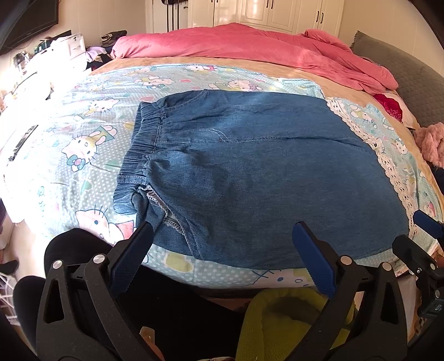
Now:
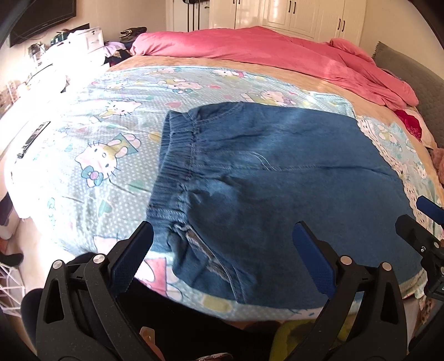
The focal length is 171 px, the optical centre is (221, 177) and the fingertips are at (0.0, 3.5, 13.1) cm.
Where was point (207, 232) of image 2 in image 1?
[163, 190]
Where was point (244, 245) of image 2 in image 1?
[196, 201]
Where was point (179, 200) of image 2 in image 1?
[143, 167]
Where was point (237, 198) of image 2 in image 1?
[191, 163]
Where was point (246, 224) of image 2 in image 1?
[199, 183]
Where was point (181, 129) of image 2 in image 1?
[150, 116]
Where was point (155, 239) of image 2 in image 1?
[122, 200]
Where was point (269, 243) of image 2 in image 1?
[221, 201]
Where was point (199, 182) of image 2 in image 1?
[160, 153]
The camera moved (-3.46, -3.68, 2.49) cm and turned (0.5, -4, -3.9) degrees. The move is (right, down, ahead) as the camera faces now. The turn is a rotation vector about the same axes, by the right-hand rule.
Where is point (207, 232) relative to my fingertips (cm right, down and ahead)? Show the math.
Same point in image 1: (163, 190)
Lens distortion: small
With the camera's turn undone = (163, 190) rotated by (-0.5, 4, 3.9) degrees = (175, 188)
Parallax in y = 188 - 232 = -44 px
Pixels from centre = 188 - 177 = 11 px
Depth = (focal length * move down - pixels from centre * move ahead) / parallax = (171 * (-3.68) - 11 * 2.49) / (-44) = (-629.28 - 27.39) / (-44) = -656.67 / (-44) = 14.9 cm
Right of the camera ~ -1.3 cm
Down from the camera ~ 5.1 cm
Offset = (right, down, depth) - fingertips = (-1.3, 5.1, 14.9) - (0.0, 3.5, 13.1) = (-1.3, 1.6, 1.8) cm
If I closed now, would that point be between the fingertips? no
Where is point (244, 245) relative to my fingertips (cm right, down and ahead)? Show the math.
Same point in image 1: (196, 201)
Lens distortion: too large to triangulate
Depth ~ 14.0 cm
Right of the camera ~ 2.0 cm
Down from the camera ~ 6.0 cm
Offset = (right, down, depth) - fingertips = (2.0, 6.0, 14.0) - (0.0, 3.5, 13.1) = (2.0, 2.5, 0.9) cm
If I closed now, would that point be between the fingertips? no
